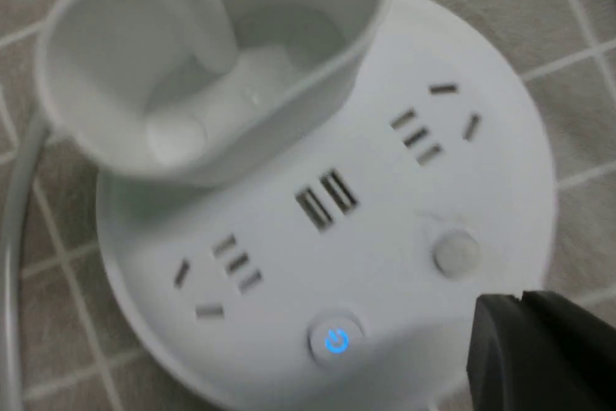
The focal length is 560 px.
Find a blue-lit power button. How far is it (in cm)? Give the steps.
Pixel: (335, 334)
Opposite edges: (311, 350), (359, 326)
Size in the image = √((359 − 311)² + (350 − 326)²) = 54 px
Physical size ≈ 1.5 cm
Distance from the camera = focal length × physical size ÷ size in the image = 560 × 1.5 ÷ 54 = 15.6 cm
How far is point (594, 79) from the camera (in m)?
0.186
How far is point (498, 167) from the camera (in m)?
0.157
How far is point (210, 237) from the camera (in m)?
0.156
